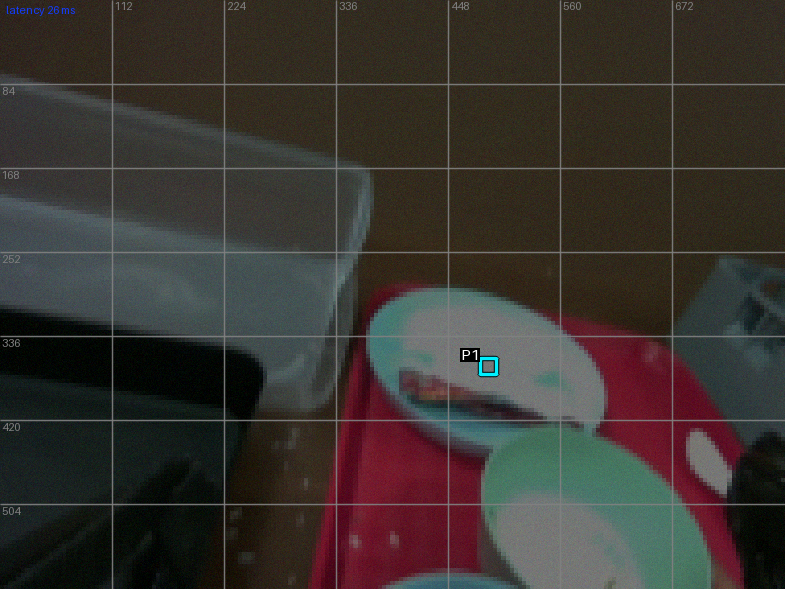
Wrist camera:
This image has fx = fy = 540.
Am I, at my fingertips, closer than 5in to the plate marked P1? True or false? false
